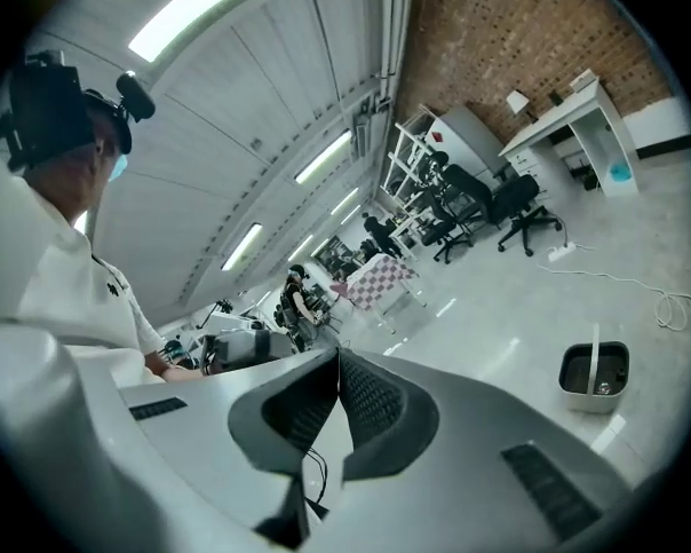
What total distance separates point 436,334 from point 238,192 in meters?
3.170

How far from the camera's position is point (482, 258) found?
166.0 centimetres

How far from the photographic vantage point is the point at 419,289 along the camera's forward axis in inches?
96.43

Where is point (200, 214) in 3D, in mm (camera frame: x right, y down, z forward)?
(-2062, -869, 1917)

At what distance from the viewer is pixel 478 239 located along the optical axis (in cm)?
199.5

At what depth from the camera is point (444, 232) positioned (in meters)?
2.270

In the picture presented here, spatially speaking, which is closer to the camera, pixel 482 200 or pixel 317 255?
pixel 482 200

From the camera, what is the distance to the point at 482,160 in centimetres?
146.0

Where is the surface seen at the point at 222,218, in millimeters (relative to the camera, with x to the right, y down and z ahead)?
(-2017, -947, 2360)

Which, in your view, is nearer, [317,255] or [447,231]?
[447,231]

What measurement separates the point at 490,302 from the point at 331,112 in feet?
10.327

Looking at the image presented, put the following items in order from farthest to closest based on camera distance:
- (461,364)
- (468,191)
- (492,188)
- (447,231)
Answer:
(447,231) > (492,188) > (468,191) > (461,364)

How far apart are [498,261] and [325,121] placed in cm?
291.3

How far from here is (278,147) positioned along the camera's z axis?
2.023m

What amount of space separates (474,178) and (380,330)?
2.224 meters

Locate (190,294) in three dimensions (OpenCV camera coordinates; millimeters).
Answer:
(-3275, 416, 2880)

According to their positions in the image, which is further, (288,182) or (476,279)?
(288,182)

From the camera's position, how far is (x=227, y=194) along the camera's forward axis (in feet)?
6.707

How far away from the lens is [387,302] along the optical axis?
2.963 m

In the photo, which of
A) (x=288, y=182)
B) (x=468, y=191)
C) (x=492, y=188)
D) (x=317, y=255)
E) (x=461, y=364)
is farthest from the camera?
(x=317, y=255)

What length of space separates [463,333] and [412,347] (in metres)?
0.540

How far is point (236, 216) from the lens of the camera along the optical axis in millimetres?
2460

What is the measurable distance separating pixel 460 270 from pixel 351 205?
3.888m
